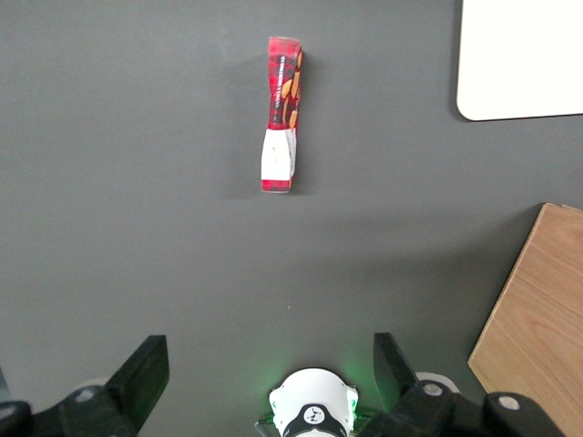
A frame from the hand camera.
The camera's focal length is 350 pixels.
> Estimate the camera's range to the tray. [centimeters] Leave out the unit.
55.6
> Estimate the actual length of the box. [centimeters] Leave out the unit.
22.5
